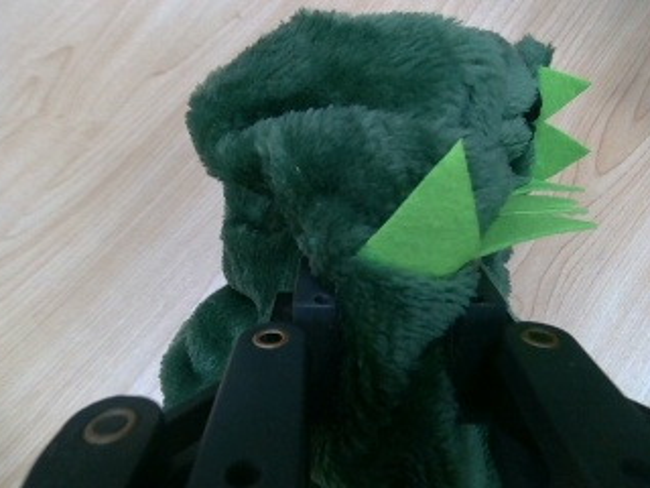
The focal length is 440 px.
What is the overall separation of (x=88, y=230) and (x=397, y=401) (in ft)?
0.683

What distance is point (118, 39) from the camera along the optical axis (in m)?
0.249

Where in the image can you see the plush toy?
(362, 173)

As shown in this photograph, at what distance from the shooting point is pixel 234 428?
5.4 centimetres

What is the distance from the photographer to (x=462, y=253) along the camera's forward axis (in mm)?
75

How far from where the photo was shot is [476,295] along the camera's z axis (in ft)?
0.249

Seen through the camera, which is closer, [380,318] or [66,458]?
[66,458]

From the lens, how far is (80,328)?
223 mm

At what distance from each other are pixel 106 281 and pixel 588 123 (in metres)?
0.266

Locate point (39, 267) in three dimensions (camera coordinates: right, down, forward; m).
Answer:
(-0.146, 0.012, 0.229)

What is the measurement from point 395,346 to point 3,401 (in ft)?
0.756

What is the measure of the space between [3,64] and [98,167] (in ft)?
0.277

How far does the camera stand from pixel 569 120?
0.761 feet

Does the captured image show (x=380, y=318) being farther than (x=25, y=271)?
No

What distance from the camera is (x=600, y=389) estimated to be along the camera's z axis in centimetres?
5.9

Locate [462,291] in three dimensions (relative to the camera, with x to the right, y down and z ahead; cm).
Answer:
(2.3, 0.8, 7.4)

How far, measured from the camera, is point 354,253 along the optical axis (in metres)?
0.077

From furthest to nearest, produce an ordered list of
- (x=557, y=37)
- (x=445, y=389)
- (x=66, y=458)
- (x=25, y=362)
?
1. (x=557, y=37)
2. (x=25, y=362)
3. (x=445, y=389)
4. (x=66, y=458)
